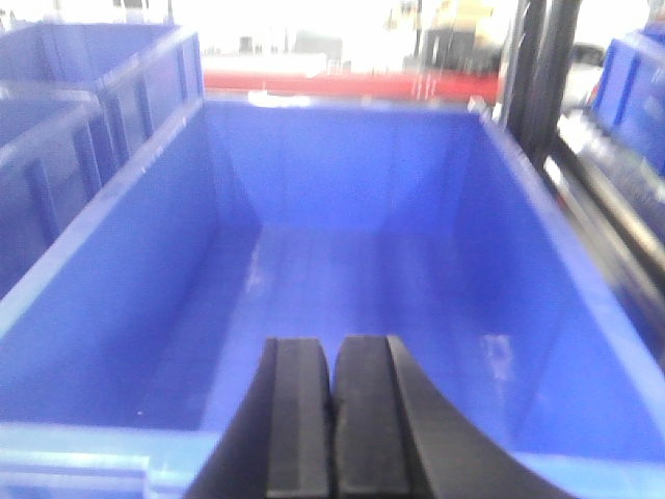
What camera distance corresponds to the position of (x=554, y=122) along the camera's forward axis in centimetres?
92.7

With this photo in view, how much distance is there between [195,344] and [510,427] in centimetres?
28.9

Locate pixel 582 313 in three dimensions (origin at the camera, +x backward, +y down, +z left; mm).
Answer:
(-320, 50, -154)

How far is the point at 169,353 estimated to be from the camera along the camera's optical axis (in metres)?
0.482

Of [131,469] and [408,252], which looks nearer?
[131,469]

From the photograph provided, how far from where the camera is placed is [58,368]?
32.4cm

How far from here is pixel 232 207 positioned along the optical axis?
0.667m

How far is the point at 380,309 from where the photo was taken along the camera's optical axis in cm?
54.7

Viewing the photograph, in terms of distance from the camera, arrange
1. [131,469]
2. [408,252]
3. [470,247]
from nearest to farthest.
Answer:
[131,469] → [470,247] → [408,252]

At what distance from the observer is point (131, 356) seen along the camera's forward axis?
421 millimetres

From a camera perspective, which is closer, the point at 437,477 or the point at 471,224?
the point at 437,477

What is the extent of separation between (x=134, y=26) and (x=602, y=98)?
0.925 metres

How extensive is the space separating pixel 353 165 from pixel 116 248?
0.326 m

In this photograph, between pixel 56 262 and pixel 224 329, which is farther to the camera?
pixel 224 329

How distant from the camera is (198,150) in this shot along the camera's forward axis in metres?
0.587

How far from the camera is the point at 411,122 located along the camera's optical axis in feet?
2.017

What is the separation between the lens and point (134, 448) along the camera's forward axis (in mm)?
224

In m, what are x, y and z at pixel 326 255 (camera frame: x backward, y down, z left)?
(-0.631, 0.028, 0.006)

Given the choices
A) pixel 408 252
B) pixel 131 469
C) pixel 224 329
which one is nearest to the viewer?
pixel 131 469

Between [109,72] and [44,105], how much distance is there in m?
0.445

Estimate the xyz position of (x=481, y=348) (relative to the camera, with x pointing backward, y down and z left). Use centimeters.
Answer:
(-49.6, 11.2, -14.4)

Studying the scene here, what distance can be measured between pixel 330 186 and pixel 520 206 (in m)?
0.268
